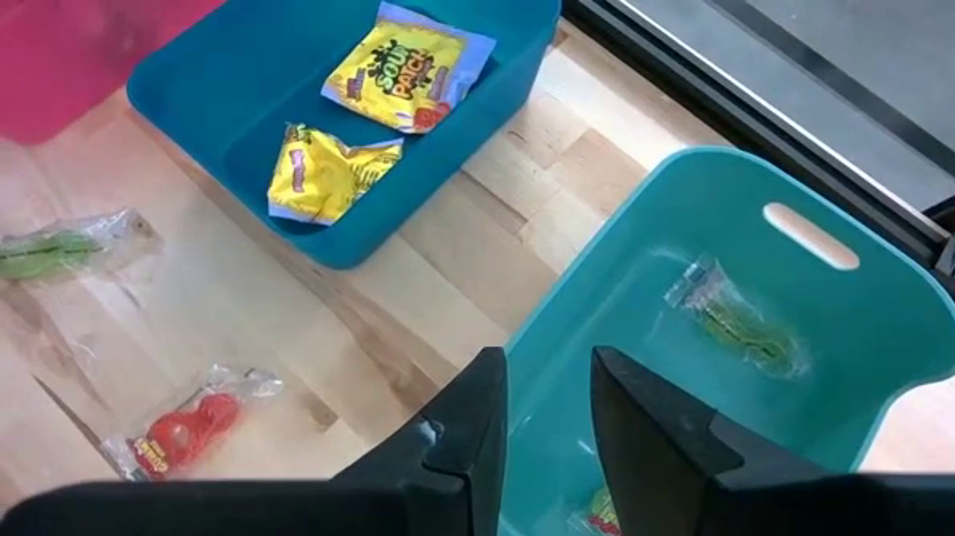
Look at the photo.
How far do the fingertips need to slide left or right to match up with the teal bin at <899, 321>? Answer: Right 0.158 metres.
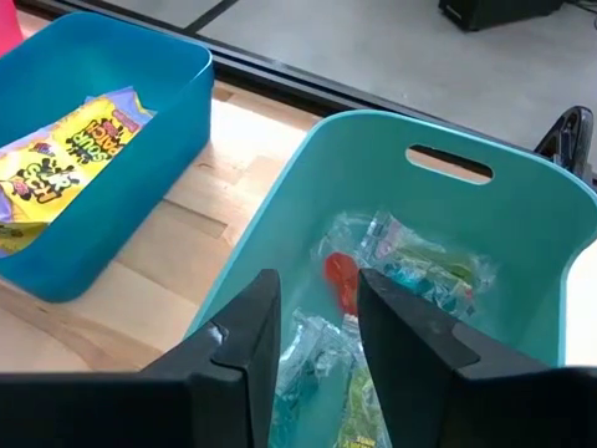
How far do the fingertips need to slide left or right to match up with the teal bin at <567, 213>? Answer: Right 0.126 metres.
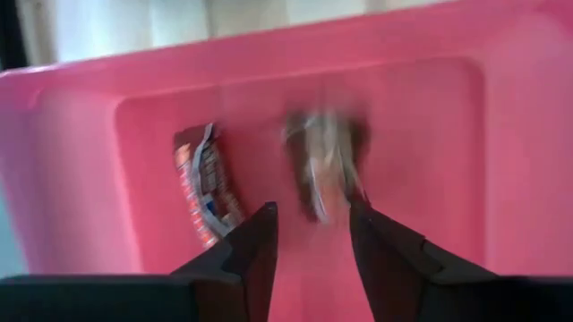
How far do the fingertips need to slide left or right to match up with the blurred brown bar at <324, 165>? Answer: Right 0.011 metres.
